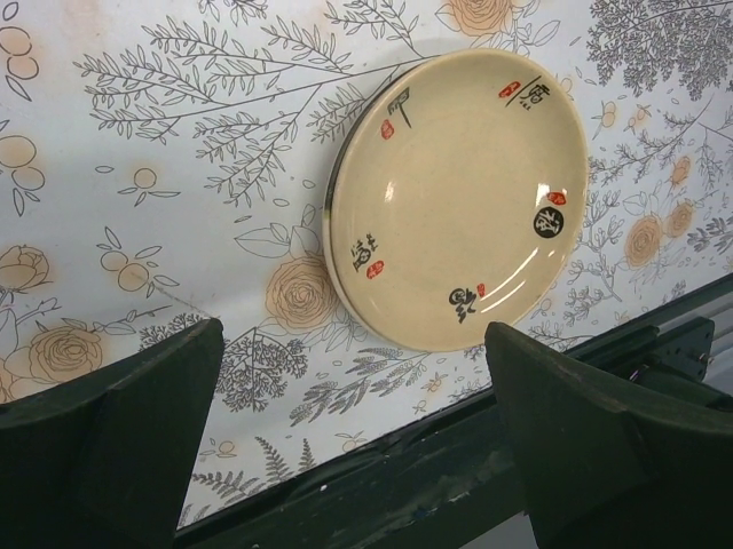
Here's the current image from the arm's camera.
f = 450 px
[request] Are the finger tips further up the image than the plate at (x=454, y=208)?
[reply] No.
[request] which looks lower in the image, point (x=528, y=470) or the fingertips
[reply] Point (x=528, y=470) is lower in the image.
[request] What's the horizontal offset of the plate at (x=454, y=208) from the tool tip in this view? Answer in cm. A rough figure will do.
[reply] 5cm to the right to line up with the plate at (x=454, y=208).
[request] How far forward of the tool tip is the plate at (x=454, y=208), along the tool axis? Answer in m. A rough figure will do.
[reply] Close to 0.10m.
